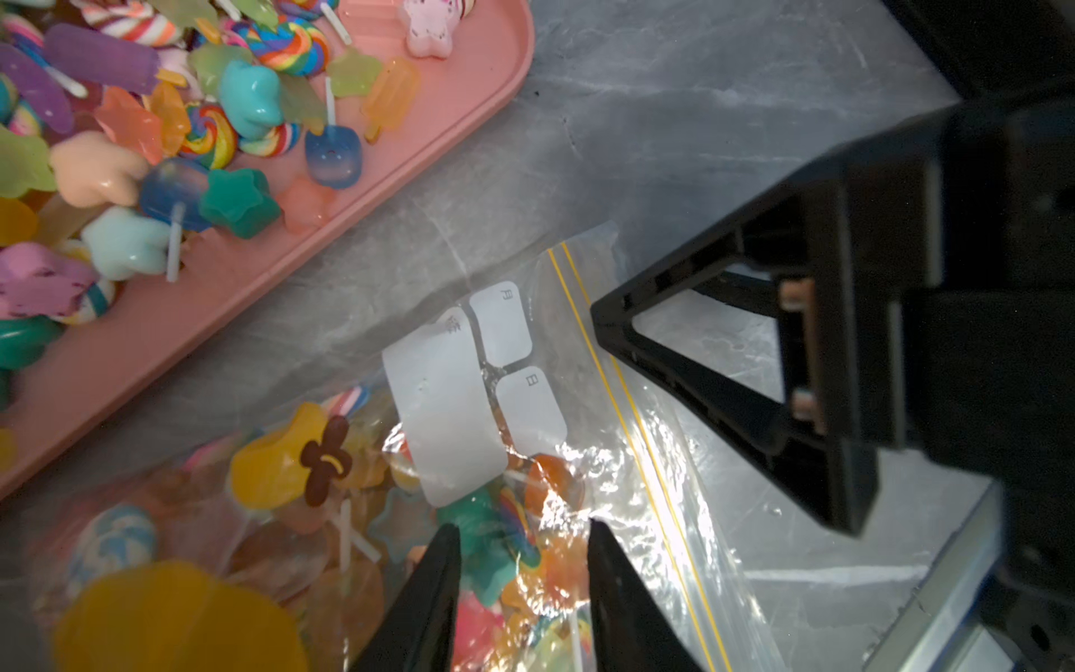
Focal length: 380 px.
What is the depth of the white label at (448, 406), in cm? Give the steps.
Real span ≈ 2.7 cm
Opposite edges: (401, 421), (487, 395)
Span in the image = √((487 - 401)² + (421 - 395)²) = 90 px
Distance from the camera = focal length · real span / span in the image = 380 · 2.7 / 90 = 11.4 cm
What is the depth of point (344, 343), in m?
0.143
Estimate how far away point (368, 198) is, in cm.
13.7
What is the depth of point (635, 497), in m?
0.141
